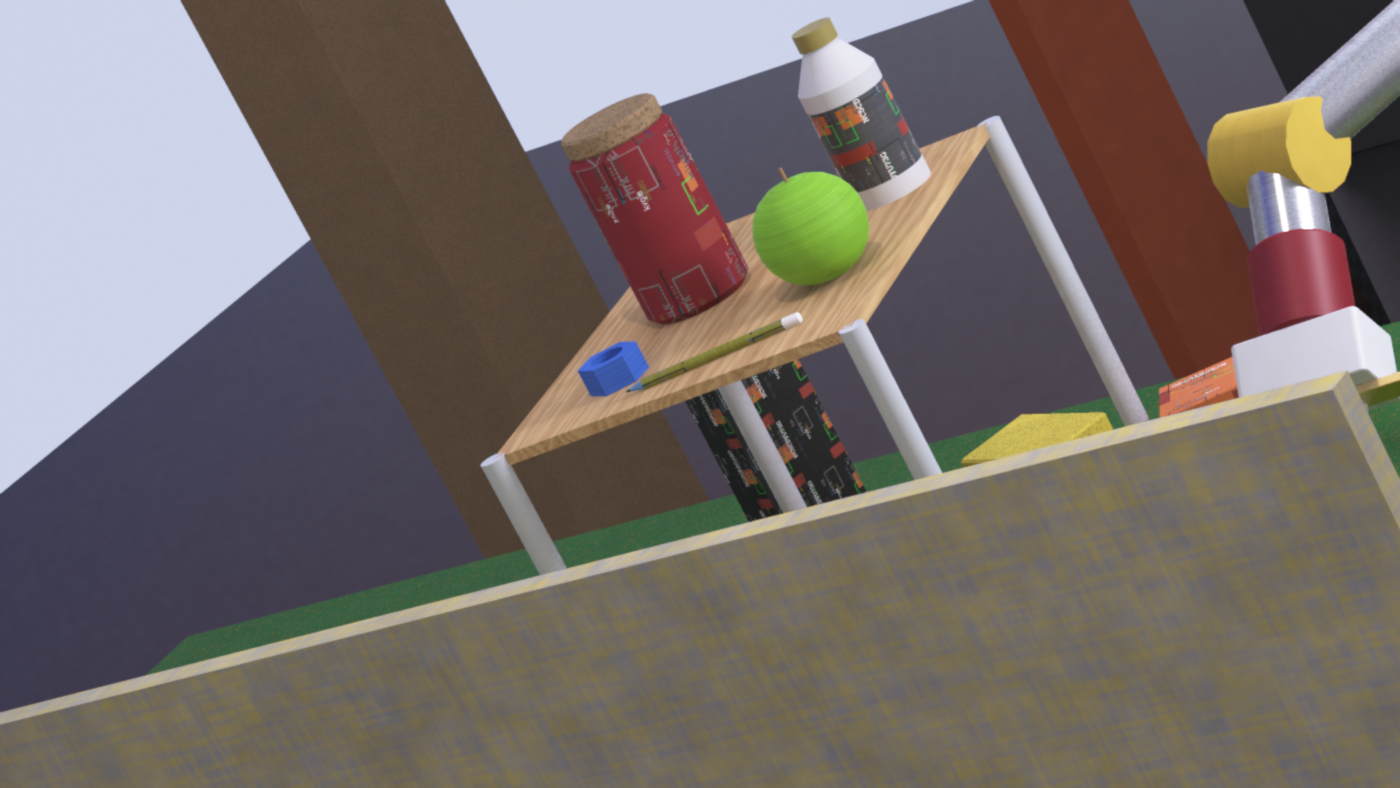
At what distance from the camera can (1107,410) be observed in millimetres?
3411

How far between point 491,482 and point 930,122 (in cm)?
470.0

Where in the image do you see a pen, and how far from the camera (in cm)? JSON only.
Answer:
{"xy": [717, 352], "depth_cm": 286.9}

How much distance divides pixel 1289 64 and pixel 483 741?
3.824 meters

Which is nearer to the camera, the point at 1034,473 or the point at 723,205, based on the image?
the point at 1034,473

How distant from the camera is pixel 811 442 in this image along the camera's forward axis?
338.2cm

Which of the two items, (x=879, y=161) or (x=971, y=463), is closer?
(x=879, y=161)

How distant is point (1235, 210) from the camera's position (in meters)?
6.206

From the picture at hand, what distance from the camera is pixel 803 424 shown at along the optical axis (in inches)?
133.03

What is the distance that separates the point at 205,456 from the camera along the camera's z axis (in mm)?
7874

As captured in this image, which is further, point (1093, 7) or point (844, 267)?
point (1093, 7)

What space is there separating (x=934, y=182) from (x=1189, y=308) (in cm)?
214.7

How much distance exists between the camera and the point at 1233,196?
2.786 m

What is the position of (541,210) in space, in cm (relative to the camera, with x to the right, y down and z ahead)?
(-20.4, -23.7, 559.1)

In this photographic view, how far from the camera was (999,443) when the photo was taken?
131.24 inches

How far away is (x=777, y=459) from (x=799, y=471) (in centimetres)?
10.5

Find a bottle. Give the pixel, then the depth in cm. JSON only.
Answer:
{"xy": [856, 117], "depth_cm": 301.1}

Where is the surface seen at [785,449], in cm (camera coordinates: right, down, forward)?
(6.6, 4.3, 336.6)

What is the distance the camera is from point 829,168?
24.930ft
